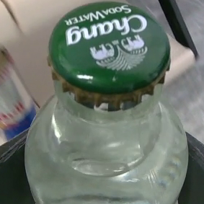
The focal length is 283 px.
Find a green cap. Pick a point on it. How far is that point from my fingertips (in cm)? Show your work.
Where the fingertips would meet: pixel (110, 133), depth: about 14.9 cm
Green cap: pixel (109, 44), depth: about 5.9 cm
Forward = object depth - fingertip depth = 5.9 - 14.9 = -9.0 cm
Right of the fingertips: about 0.3 cm
Down from the fingertips: about -2.9 cm
Straight-line distance = sqrt(forward^2 + right^2 + down^2) = sqrt((-9.0)^2 + 0.3^2 + (-2.9)^2) = 9.5 cm
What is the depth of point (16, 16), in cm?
17.9
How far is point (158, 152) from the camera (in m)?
0.09
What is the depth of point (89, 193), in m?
0.09
